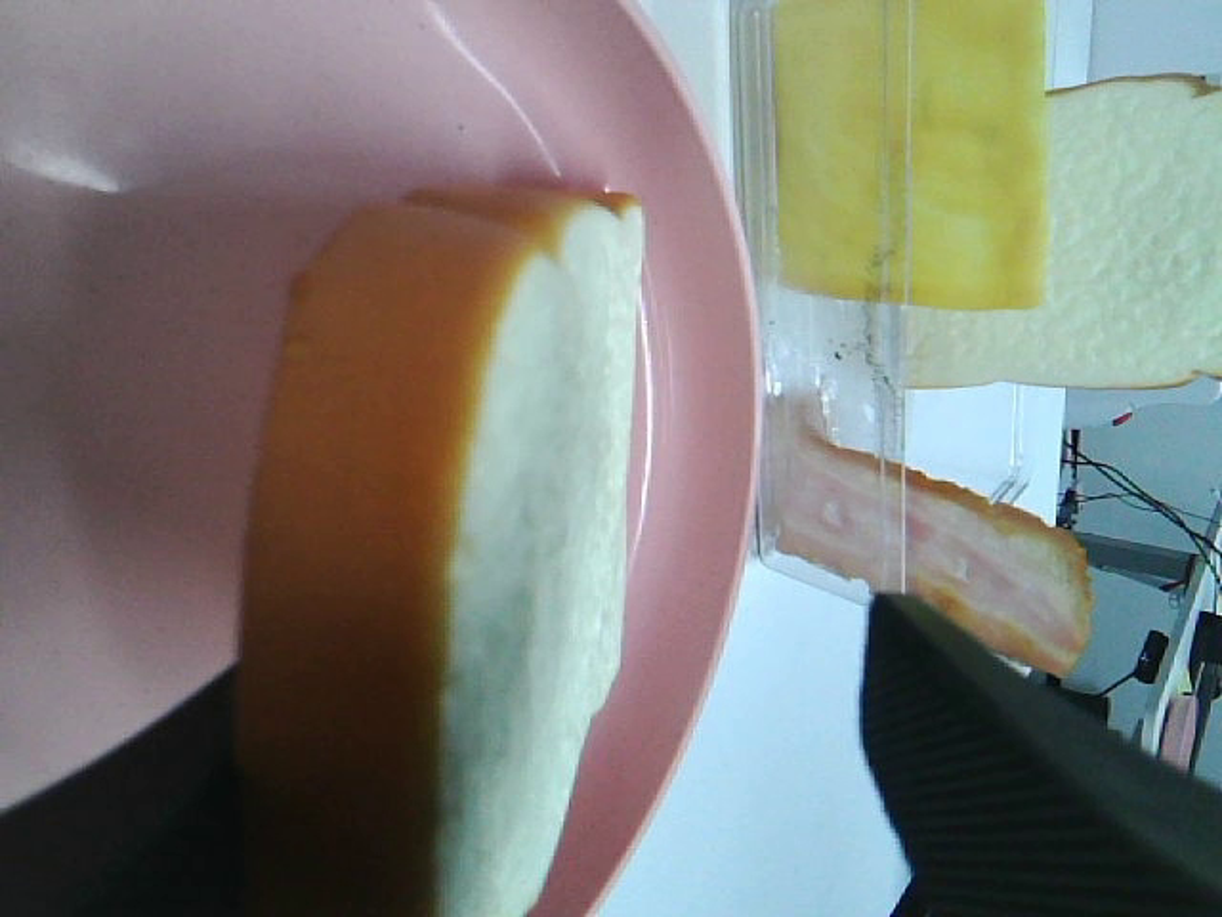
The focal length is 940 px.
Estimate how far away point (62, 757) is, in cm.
13.8
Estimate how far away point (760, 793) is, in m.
0.343
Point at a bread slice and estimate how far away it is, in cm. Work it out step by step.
Pixel: (1131, 314)
Endpoints: (1063, 92), (1063, 384)
Apparent size = 384 - 92 = 292 px
Actual size ≈ 9.8 cm
Distance = focal length * actual size / apparent size = 940 * 9.8 / 292 = 31.5 cm
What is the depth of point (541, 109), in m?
0.189
